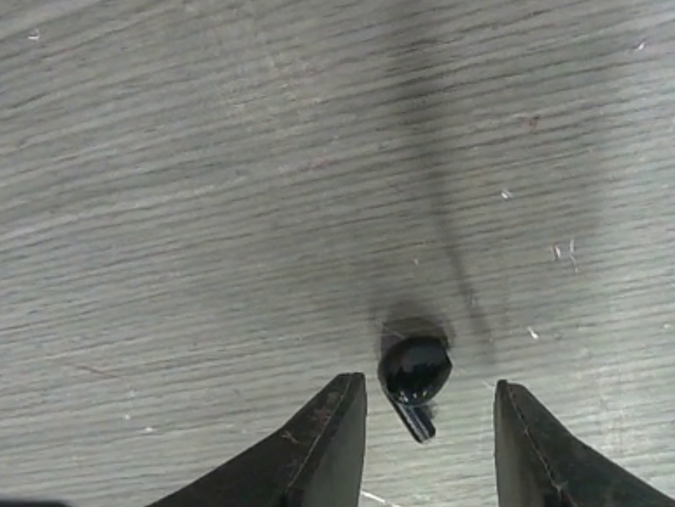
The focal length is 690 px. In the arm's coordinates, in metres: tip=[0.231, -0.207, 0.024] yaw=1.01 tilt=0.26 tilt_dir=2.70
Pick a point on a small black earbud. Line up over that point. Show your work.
Small black earbud: at (413, 375)
Where the gripper would land: (426, 372)
Error right in the picture ≈ -0.003 m
Error up in the picture ≈ -0.001 m
Picture right, in the arm's axes = (cos(yaw), sin(yaw)) = (cos(1.01), sin(1.01)) = (0.532, 0.847)
Picture up, in the arm's axes = (-sin(yaw), cos(yaw)) = (-0.847, 0.532)
Move = error right × picture right + error up × picture up = -0.003 × (0.532, 0.847) + (-0.001) × (-0.847, 0.532) = (-0.001, -0.003) m
New position = tip + move = (0.231, -0.207) + (-0.001, -0.003) = (0.230, -0.210) m
Length of the move = √((-0.001)² + (-0.003)²) = 0.003 m
Lined up before the move (within 0.02 m)? 0.003 < 0.02, so yes
